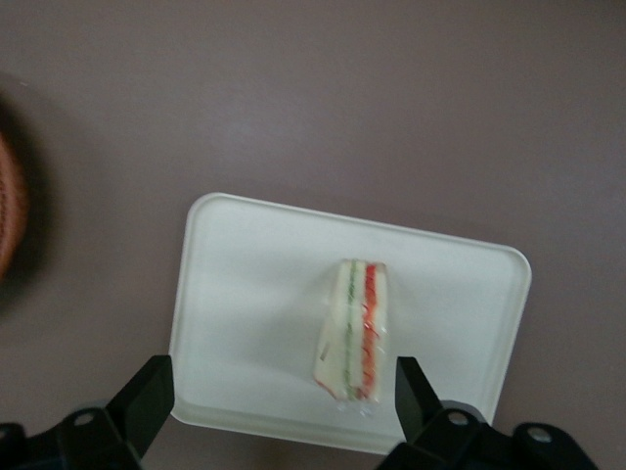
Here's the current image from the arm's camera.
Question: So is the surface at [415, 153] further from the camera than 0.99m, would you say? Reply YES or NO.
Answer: NO.

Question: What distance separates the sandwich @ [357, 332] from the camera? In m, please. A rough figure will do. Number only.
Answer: 0.36

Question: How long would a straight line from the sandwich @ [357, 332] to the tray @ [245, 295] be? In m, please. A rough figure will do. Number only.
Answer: 0.13

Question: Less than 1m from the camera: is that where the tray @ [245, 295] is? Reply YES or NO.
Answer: YES.

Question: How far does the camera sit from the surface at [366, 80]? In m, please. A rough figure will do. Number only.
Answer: 0.39

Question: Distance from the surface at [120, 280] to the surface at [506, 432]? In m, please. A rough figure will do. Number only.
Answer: 0.48

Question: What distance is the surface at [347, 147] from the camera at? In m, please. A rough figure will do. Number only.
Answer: 0.40

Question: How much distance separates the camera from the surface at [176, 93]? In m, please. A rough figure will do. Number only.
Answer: 0.39

